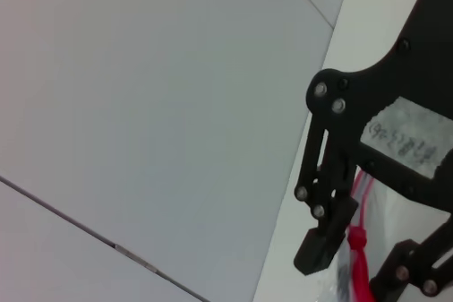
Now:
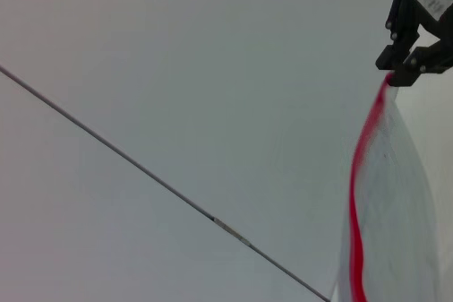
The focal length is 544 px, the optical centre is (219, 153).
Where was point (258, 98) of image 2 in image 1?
[163, 111]
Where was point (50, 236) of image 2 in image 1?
out of view
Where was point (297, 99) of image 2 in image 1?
[207, 111]
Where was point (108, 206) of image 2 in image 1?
out of view
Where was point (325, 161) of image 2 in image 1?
[238, 176]
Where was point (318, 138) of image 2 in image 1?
[230, 152]
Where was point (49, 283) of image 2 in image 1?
out of view
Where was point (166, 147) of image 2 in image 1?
[55, 169]
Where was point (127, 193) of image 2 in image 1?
[8, 223]
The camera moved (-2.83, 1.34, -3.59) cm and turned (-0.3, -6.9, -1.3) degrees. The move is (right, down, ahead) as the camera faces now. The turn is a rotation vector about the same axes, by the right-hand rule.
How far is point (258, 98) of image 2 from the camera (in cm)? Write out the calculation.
Match in image 1: (163, 111)
Lens distortion: small
Without the rotation = (163, 111) rotated by (0.3, 6.9, 1.3) degrees = (230, 108)
Shift in x = 230 - 258 = -28 px
Pixels from centre = 230 - 219 = 11 px
Depth = (focal length * move right - pixels from centre * move ahead) / shift = (544 * (-2.83) - 11 * (-3.59)) / (-28) = (-1539.52 - (-39.49)) / (-28) = -1500.03 / (-28) = 53.6 cm
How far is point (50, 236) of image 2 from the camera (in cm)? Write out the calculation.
Match in image 1: out of view, so can't triangulate
Depth: about 40.2 cm
